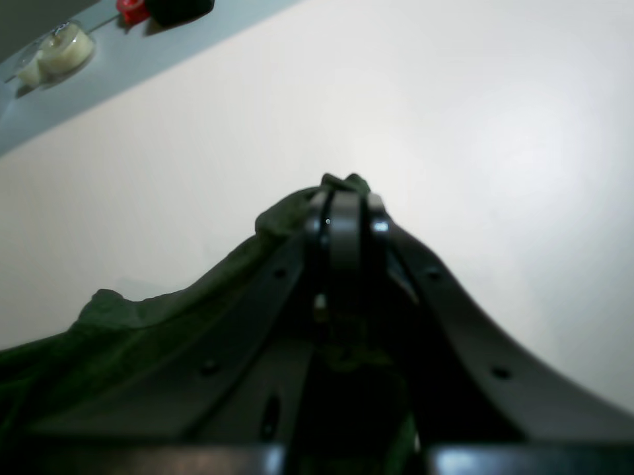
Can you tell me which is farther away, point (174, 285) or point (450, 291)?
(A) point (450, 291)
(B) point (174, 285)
B
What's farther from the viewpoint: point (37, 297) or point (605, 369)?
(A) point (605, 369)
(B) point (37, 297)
B
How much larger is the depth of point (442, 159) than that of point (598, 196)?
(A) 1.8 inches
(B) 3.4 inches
A
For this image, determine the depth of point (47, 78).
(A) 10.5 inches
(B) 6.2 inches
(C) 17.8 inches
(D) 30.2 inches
C
